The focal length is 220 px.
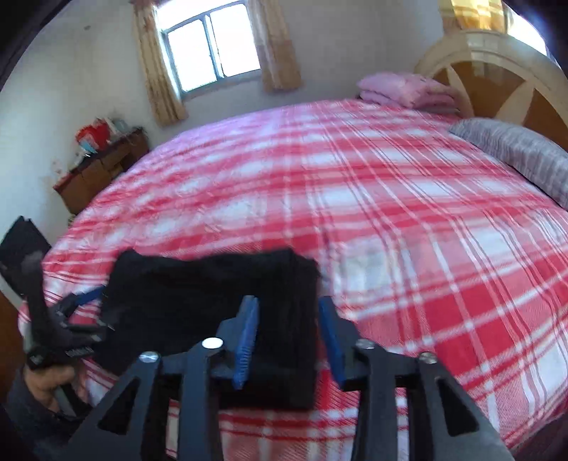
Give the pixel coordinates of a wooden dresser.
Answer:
[103, 170]

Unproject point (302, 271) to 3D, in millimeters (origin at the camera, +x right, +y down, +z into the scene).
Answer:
(17, 25, 203)

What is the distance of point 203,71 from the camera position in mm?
1677

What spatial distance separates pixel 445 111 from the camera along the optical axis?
0.736 meters

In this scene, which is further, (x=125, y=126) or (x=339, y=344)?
(x=125, y=126)

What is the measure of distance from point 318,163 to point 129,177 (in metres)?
0.796

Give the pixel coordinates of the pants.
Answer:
(199,284)

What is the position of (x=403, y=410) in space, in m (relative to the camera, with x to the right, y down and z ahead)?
(0.078, 0.110, 0.097)

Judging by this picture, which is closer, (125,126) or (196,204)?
(196,204)

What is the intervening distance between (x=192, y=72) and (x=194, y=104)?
40.9cm

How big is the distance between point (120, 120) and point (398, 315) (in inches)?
124.32

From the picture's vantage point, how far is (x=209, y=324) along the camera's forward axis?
0.178m

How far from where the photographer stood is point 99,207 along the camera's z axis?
0.570m

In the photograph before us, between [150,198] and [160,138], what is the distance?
223.8 cm

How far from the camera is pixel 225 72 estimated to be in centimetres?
169.9

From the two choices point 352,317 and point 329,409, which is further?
point 352,317

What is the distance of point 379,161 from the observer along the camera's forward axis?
404mm

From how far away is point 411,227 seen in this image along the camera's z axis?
22.4cm

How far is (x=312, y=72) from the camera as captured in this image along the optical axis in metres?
1.616
